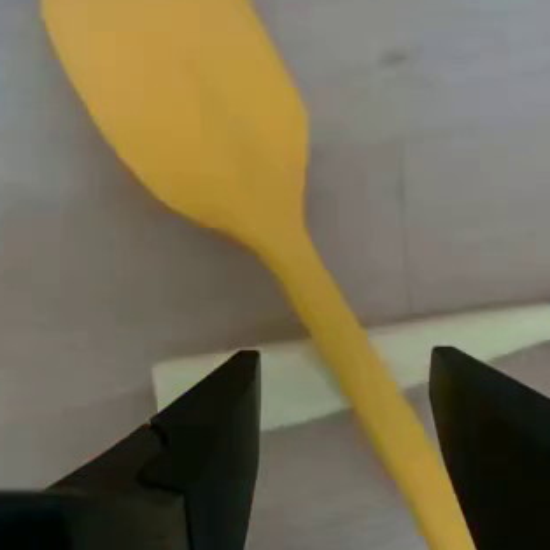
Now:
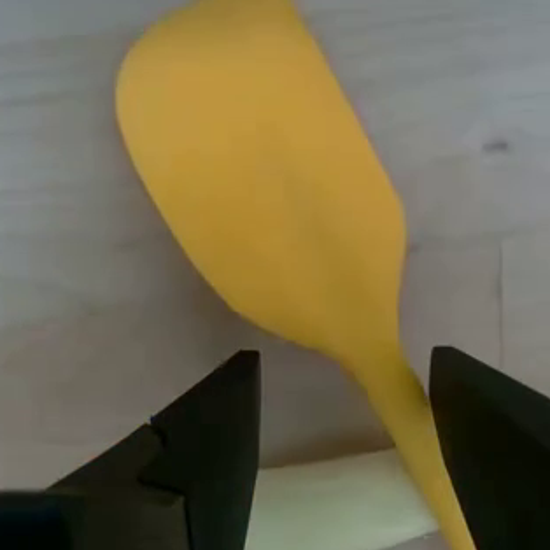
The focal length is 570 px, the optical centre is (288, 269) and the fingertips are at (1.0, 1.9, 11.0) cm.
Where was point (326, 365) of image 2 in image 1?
[244, 256]
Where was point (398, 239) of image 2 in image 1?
[303, 145]
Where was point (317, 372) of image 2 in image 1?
[234, 260]
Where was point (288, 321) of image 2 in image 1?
[210, 215]
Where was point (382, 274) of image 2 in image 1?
[289, 174]
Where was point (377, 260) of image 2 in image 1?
[284, 163]
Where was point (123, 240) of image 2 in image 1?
[49, 137]
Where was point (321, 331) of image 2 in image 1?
[238, 226]
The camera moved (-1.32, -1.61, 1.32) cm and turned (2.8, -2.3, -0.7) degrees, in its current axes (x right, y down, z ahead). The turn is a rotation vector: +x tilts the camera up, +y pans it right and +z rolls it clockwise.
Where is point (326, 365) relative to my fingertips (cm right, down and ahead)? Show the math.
In image 1: (244, 256)
Lens distortion: small
With the camera's turn undone = (244, 256) rotated by (-2.8, 2.3, 0.7) degrees = (267, 283)
Disparity in y = 283 - 365 = -82 px
Pixels from centre = 283 - 269 = 14 px
Depth = (focal length * move down - pixels from centre * move ahead) / disparity = (570 * (-1.61) - 14 * 1.32) / (-82) = (-917.7 - 18.48) / (-82) = -936.18 / (-82) = 11.4 cm
Right of the camera = (x - centre x) * depth / focal length = (326 - 288) * 11.4 / 570 = 0.8 cm
Down from the camera = (y - centre y) * depth / focal length = (365 - 269) * 11.4 / 570 = 1.9 cm
Offset = (right, down, depth) - fingertips = (0.8, 1.9, 11.4) - (1.0, 1.9, 11.0) = (-0.2, 0.0, 0.4) cm
Between the fingers? yes
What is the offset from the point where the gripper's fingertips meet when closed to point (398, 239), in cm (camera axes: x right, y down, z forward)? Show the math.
In image 1: (303, 145)
Lens distortion: small
With the camera's turn undone = (303, 145) rotated by (-2.8, 2.3, 0.7) degrees = (327, 174)
Disparity in x = 327 - 398 = -71 px
Pixels from centre = 327 - 288 = 39 px
Depth = (focal length * move right - pixels from centre * move ahead) / disparity = (570 * (-1.32) - 39 * 1.32) / (-71) = (-752.4 - 51.48) / (-71) = -803.88 / (-71) = 11.3 cm
Right of the camera = (x - centre x) * depth / focal length = (398 - 288) * 11.3 / 570 = 2.2 cm
Down from the camera = (y - centre y) * depth / focal length = (239 - 269) * 11.3 / 570 = -0.6 cm
Offset = (right, down, depth) - fingertips = (2.2, -0.6, 11.3) - (1.0, 1.9, 11.0) = (1.2, -2.5, 0.3) cm
Between the fingers? no
